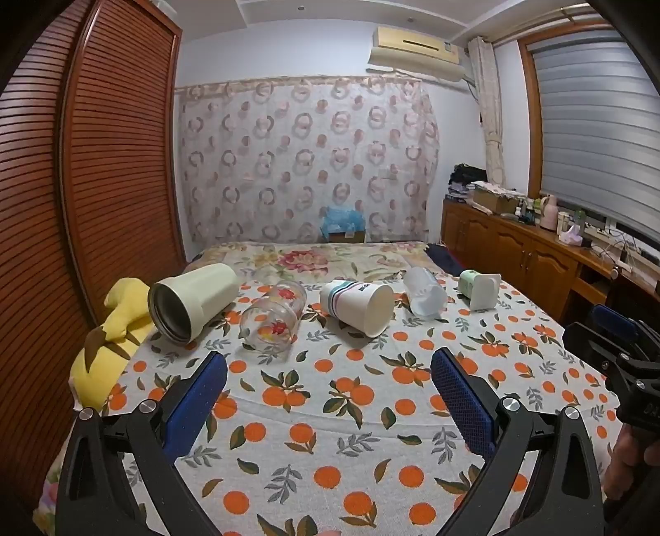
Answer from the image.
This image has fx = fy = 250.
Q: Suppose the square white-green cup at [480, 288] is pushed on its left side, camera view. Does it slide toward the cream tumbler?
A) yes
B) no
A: B)
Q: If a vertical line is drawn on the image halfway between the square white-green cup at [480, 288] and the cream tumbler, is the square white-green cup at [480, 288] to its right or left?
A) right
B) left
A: A)
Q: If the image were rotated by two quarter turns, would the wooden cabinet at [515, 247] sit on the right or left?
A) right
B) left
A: B)
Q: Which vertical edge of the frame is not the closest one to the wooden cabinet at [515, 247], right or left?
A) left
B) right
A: A)
